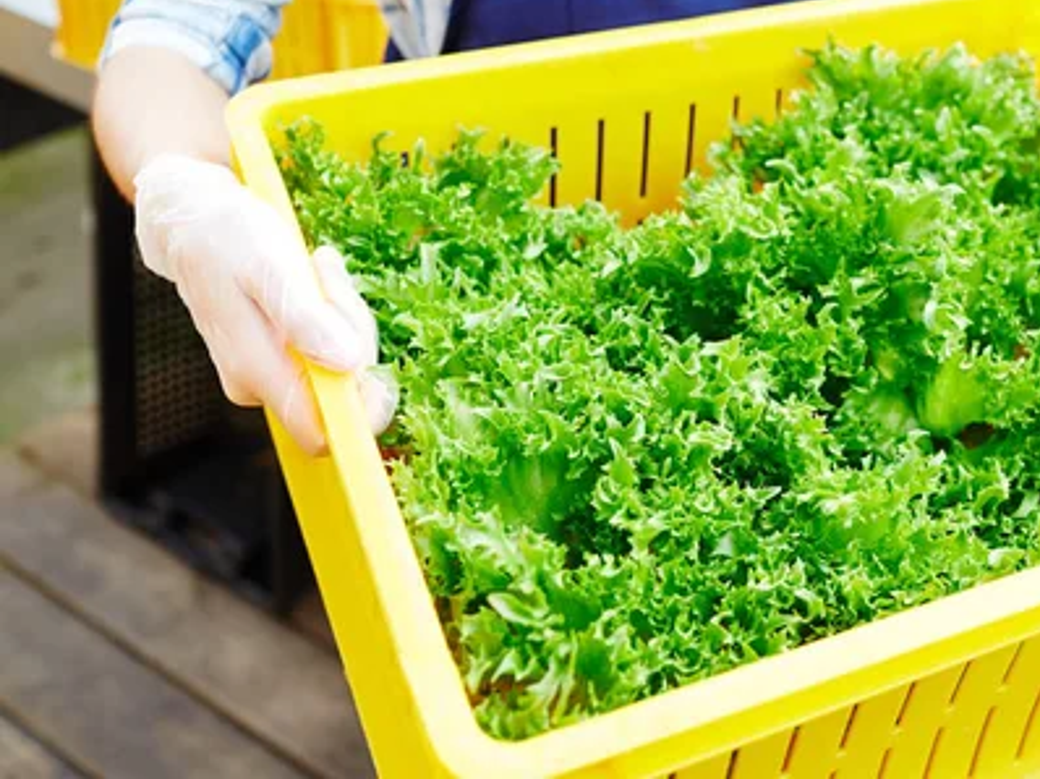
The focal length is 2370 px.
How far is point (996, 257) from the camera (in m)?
1.357
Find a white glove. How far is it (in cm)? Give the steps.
Position in the image: (257, 294)
Endpoints: (150, 163), (377, 432)
Size in pixels = √((377 - 150)² + (432 - 163)²) = 352 px
Real size ≈ 18.1 cm
Distance = focal length × real size / size in pixels = 2370 × 18.1 / 352 = 121.9 cm
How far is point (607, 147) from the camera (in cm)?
143.5
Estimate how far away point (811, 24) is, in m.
1.469
